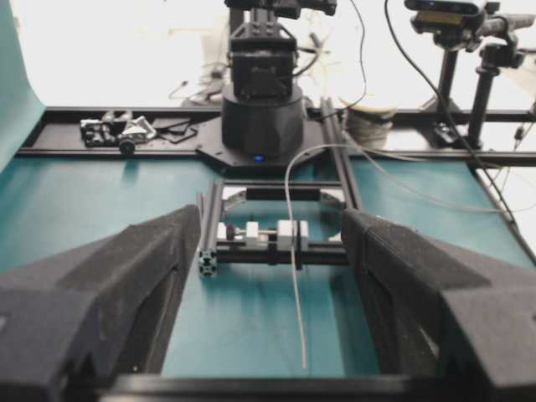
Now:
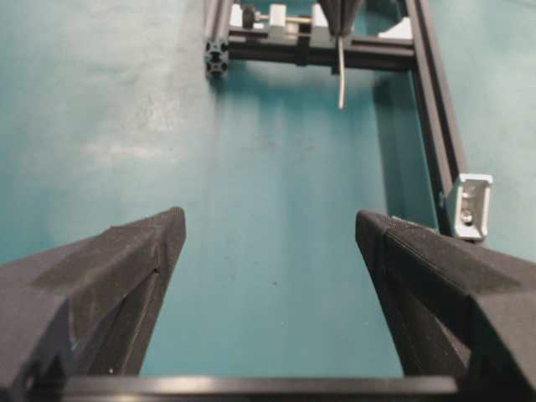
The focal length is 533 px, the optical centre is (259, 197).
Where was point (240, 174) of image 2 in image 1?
[229, 352]
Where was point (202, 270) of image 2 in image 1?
out of view
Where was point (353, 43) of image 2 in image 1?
[309, 246]
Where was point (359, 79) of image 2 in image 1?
[319, 275]
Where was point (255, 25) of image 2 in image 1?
[236, 237]
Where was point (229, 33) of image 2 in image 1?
[217, 244]
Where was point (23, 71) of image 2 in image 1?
hidden
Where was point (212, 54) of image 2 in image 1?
[204, 259]
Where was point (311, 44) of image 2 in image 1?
[278, 249]
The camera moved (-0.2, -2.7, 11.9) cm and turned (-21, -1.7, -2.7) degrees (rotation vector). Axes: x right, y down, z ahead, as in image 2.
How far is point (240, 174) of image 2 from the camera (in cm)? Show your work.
In image 1: (229, 352)
Lens distortion: small
Corrected for the turn = (229, 352) rotated by (21, 1.7, 2.7) degrees = (243, 151)
Parallax in y = 151 - 174 = -23 px
Pixels from centre = 151 - 197 = -46 px
Depth = (focal length * move down - pixels from centre * move ahead) / parallax = (533 * (-2.7) - (-46) * 11.9) / (-23) = (-1439.1 - (-547.4)) / (-23) = -891.7 / (-23) = 38.8 cm
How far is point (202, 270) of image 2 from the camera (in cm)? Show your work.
In image 1: out of view, so can't triangulate
Estimated depth: about 33.0 cm
